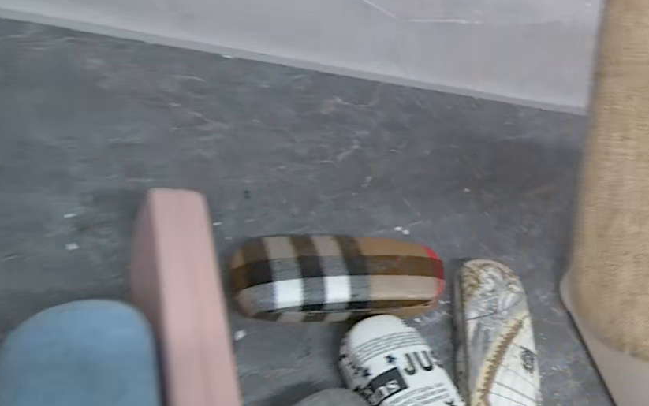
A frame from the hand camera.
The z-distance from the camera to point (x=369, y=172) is 532 millimetres.
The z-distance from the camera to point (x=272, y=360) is 380 millimetres.
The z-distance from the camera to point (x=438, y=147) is 591 millimetres.
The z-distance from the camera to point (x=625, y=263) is 143 millimetres.
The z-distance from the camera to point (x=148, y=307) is 331 millimetres.
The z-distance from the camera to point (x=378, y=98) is 618 millimetres.
